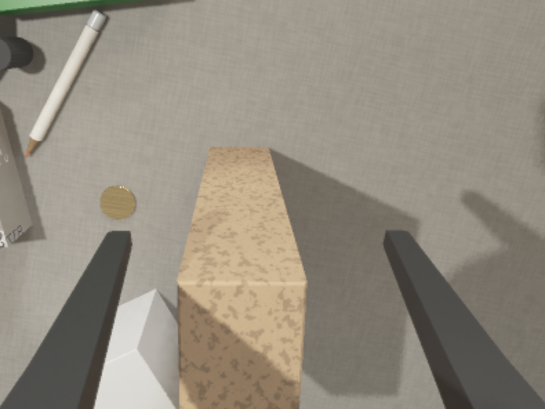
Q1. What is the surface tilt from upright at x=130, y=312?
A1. 0°.

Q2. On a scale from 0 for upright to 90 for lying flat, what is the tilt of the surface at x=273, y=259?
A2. 0°.

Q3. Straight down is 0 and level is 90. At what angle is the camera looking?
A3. 20°.

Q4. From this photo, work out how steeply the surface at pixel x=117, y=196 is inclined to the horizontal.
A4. 0°.

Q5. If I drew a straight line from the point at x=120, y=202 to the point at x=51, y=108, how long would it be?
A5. 7.5 cm.

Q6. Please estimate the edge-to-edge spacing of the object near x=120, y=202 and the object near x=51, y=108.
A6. 5.1 cm.

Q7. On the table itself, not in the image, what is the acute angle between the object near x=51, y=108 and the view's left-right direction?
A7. 57°.

